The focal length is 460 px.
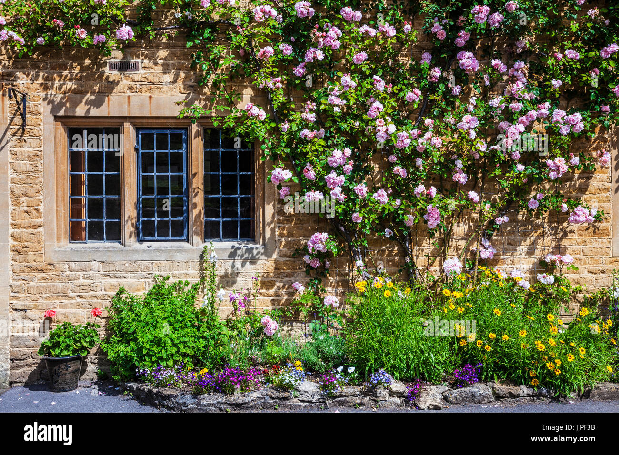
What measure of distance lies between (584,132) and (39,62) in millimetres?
7266

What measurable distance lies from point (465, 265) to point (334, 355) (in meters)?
2.27

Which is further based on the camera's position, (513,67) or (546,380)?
(513,67)

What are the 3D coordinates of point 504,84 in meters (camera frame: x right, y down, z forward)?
(2.69, -1.98, 6.35)

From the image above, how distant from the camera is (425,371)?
4941mm

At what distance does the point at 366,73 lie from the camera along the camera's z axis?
599cm

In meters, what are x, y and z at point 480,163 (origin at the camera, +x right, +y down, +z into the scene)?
(2.35, -0.89, 6.33)

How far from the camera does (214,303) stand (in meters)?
5.87

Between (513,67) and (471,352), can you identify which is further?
(513,67)

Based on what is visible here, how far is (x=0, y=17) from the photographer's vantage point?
220 inches

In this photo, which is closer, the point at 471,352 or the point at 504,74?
the point at 471,352

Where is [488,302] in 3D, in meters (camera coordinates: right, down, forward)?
(2.09, 0.88, 5.39)

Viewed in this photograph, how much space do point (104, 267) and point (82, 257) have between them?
0.98 ft

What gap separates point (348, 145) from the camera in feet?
19.9

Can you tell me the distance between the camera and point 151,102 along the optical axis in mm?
5895

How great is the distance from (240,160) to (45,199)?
2473 mm

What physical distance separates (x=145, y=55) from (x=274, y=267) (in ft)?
10.5

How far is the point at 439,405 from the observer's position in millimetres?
4715

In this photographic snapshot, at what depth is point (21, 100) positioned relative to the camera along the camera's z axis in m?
5.74

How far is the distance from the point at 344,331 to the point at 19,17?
5.60 meters

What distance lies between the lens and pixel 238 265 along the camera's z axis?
6.00 metres
